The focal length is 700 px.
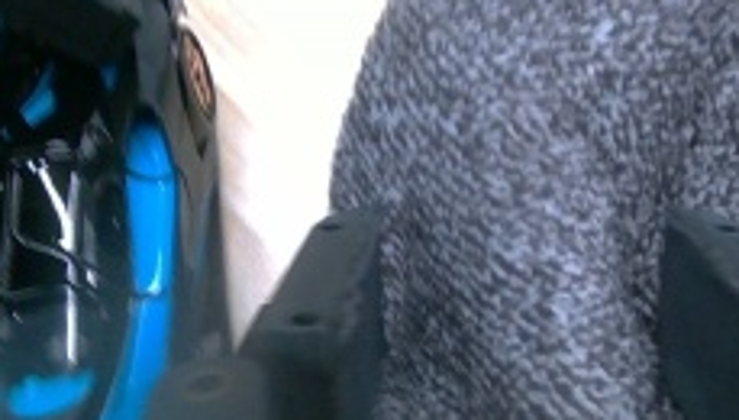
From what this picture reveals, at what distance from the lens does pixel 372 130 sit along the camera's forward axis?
110mm

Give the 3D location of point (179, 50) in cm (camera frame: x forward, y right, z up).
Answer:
(14.7, -3.8, 3.2)

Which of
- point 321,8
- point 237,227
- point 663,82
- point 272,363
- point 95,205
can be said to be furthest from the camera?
point 321,8

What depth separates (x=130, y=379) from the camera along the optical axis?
0.365ft

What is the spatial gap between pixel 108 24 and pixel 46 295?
0.049 metres

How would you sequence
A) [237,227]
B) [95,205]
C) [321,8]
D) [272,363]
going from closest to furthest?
[272,363] < [95,205] < [237,227] < [321,8]

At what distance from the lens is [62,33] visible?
13.5cm

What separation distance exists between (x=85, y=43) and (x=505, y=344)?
96 mm

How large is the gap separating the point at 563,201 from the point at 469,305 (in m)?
0.020

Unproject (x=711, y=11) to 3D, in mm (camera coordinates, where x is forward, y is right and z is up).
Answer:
(94, 48, 28)

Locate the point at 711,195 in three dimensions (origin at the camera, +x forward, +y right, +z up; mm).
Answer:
(96, 50, 2)

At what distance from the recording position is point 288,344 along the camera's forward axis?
0.223 ft

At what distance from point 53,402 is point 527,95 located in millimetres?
85

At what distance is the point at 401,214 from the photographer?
4.13 inches

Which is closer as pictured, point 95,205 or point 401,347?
point 401,347

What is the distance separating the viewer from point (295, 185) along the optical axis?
0.158 m

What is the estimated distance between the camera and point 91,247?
0.125m

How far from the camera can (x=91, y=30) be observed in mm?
134

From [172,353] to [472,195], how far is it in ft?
0.181

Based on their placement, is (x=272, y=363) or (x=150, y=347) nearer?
(x=272, y=363)

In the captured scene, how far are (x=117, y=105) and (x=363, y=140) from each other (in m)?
0.053

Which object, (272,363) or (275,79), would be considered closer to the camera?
(272,363)

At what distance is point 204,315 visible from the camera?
119 millimetres
